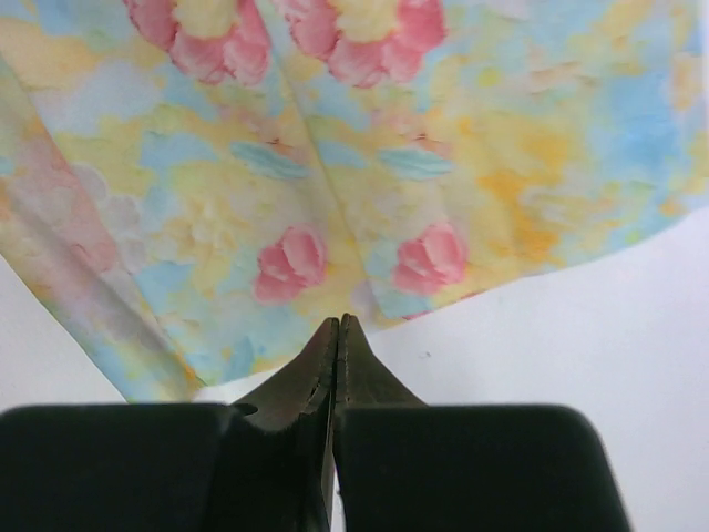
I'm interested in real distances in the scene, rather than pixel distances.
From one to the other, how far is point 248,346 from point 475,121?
133mm

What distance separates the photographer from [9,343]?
18.9cm

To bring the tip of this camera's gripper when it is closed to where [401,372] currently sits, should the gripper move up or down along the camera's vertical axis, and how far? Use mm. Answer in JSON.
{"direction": "down", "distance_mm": 33}

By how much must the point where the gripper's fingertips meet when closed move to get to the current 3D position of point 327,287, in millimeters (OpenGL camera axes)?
(-7, 11, -39)

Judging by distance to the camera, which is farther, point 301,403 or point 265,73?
point 265,73

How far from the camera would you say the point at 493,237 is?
0.184 m

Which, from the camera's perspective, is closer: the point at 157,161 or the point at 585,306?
the point at 157,161

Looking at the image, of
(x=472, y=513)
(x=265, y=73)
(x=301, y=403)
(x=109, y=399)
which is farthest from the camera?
(x=109, y=399)

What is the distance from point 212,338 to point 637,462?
27.2 cm

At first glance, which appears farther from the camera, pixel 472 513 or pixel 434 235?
pixel 434 235

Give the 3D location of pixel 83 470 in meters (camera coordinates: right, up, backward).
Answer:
(-0.019, -0.014, -0.031)

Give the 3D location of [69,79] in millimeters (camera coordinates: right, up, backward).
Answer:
(-95, 63, -143)

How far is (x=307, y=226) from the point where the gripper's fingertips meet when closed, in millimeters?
47

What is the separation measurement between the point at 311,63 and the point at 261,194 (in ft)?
0.165

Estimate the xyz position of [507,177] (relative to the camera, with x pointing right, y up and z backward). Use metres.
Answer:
(0.059, 0.036, -0.172)

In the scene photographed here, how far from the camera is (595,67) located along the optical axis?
0.519 ft

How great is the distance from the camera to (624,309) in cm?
21.8

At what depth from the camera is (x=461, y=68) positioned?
0.153 m

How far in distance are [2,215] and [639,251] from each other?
26.5 cm

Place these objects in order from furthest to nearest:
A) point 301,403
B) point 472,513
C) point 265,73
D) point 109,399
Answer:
point 109,399
point 265,73
point 301,403
point 472,513

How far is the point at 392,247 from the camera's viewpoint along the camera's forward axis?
0.598 ft

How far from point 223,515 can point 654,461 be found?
1.079ft

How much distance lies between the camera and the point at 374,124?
0.158 m

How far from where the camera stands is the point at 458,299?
198mm

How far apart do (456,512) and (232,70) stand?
0.152 metres

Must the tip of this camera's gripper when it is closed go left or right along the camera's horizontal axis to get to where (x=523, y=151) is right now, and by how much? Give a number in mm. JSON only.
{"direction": "right", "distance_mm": 70}

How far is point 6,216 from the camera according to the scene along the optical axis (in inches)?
6.14
